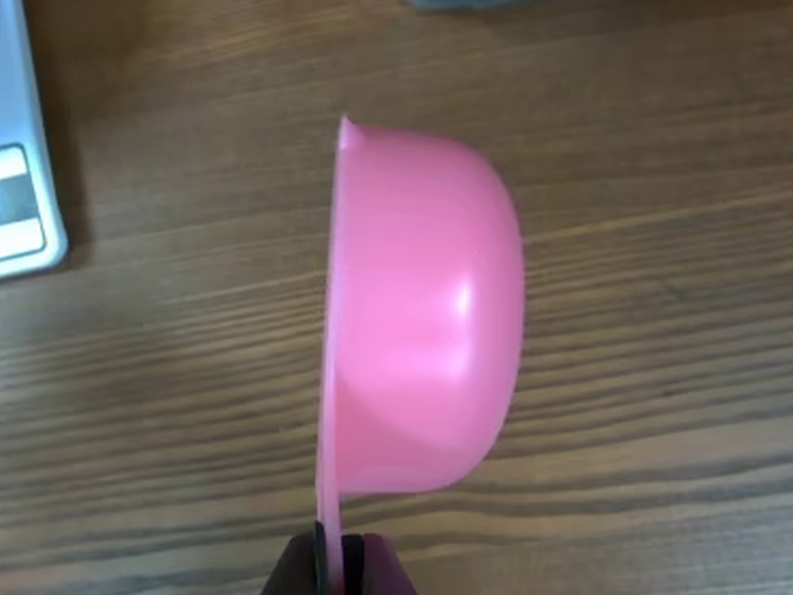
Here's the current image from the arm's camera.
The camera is 347 millimetres above the table.
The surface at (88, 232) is 0 millimetres above the table.
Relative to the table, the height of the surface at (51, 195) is 18 millimetres.
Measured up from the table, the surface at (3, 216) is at 19 millimetres.
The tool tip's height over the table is 252 millimetres.
